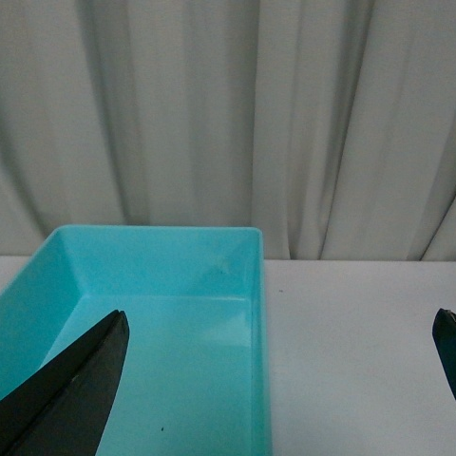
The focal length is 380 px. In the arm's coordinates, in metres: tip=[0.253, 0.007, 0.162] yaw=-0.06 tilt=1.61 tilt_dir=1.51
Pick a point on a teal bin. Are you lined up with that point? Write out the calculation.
Teal bin: at (187, 285)
Going straight down, the gripper lands: below the image
Error right in the image ≈ -0.071 m
Error up in the image ≈ 0.310 m
Image right, in the arm's axes = (cos(yaw), sin(yaw)) = (cos(-0.06), sin(-0.06)) = (0.998, -0.060)
Image up, in the arm's axes = (-sin(yaw), cos(yaw)) = (0.060, 0.998)
Move = error right · image right + error up · image up = -0.071 · (0.998, -0.060) + 0.310 · (0.060, 0.998) = (-0.052, 0.314) m
Goal = tip + move = (0.253, 0.007) + (-0.052, 0.314) = (0.201, 0.321) m
Distance to move = √((-0.052)² + 0.314²) = 0.318 m
Lined up (within 0.02 m)? 0.318 ≥ 0.02, so no
